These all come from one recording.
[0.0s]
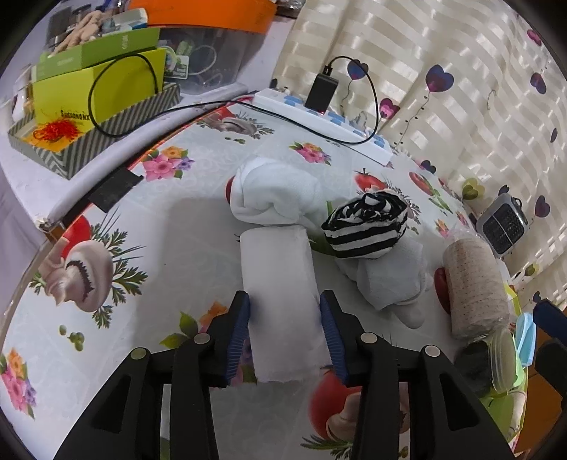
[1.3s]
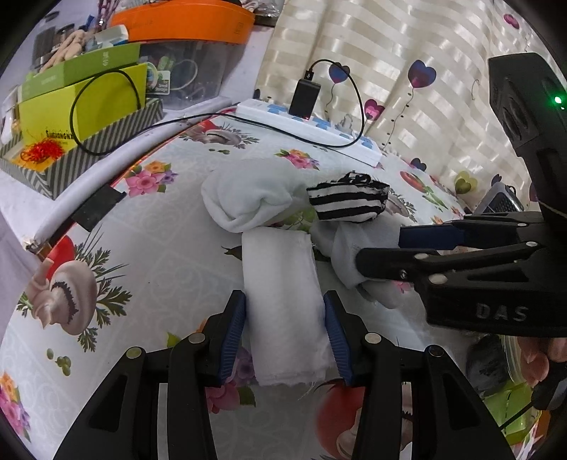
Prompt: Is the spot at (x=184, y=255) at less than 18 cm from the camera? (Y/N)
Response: Y

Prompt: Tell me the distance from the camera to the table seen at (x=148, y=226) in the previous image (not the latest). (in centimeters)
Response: 14.1

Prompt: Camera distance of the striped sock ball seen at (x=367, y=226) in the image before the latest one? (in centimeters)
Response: 12.7

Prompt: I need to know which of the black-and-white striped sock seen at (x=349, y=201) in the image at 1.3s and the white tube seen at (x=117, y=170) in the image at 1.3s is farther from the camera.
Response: white tube

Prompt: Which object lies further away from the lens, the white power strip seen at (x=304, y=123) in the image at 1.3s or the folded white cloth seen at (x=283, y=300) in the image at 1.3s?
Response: white power strip

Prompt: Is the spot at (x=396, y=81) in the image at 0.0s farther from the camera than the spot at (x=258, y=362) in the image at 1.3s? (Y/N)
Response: Y

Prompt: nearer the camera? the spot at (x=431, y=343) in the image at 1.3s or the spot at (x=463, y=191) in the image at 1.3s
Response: spot at (x=431, y=343) in the image at 1.3s

